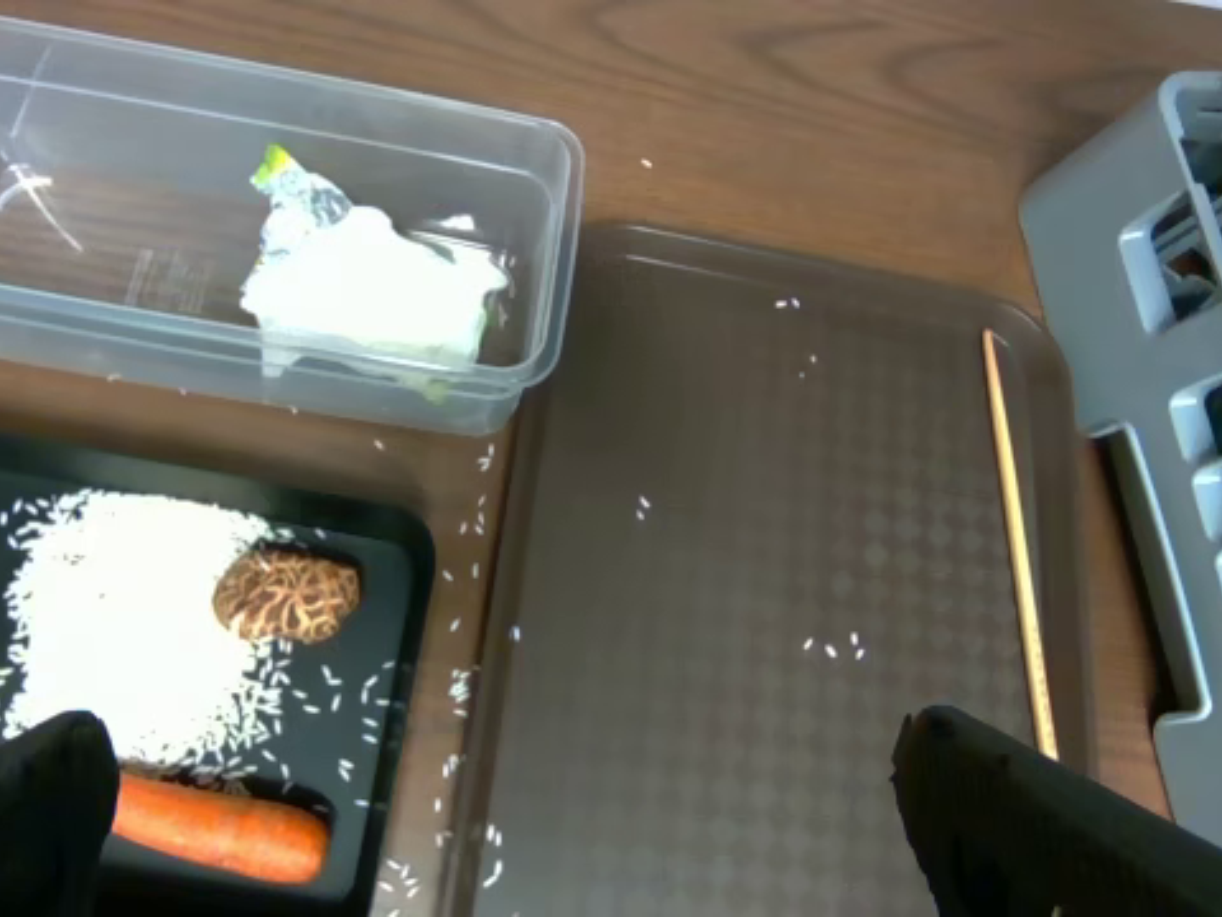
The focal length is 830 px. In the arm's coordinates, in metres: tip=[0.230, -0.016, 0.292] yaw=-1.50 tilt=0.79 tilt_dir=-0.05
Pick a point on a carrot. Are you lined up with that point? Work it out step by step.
Carrot: pixel (258, 839)
Where the gripper would land if it went straight down: (427, 745)
Gap right in the image: about -0.068 m
Gap up in the image: about -0.036 m
Image right, in the arm's axes = (cos(yaw), sin(yaw)) = (cos(-1.50), sin(-1.50)) = (0.071, -0.997)
Image up, in the arm's axes = (-sin(yaw), cos(yaw)) = (0.997, 0.071)
Move = gap right * image right + gap up * image up = -0.068 * (0.071, -0.997) + (-0.036) * (0.997, 0.071) = (-0.041, 0.065) m
Goal = tip + move = (0.230, -0.016) + (-0.041, 0.065) = (0.189, 0.049) m
Distance to move = sqrt((-0.041)^2 + 0.065^2) = 0.077 m
Lined up (within 0.02 m)? 0.077 >= 0.02, so no
